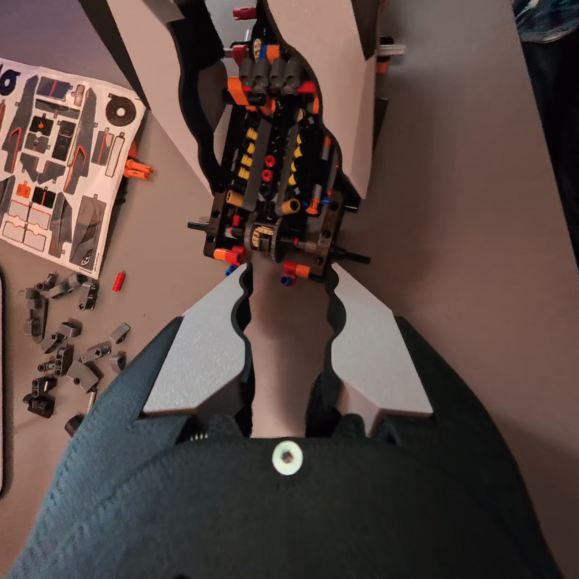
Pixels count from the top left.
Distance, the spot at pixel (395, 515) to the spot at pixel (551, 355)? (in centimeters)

My estimate is 16.5 cm.

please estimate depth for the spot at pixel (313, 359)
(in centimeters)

Around 16.7 cm.

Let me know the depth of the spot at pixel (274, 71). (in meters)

It's about 0.115 m away.

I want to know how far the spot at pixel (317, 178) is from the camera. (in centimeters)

It's 14.3 cm away.

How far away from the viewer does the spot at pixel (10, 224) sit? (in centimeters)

21.2 cm from the camera.

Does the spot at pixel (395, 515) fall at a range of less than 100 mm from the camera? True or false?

True

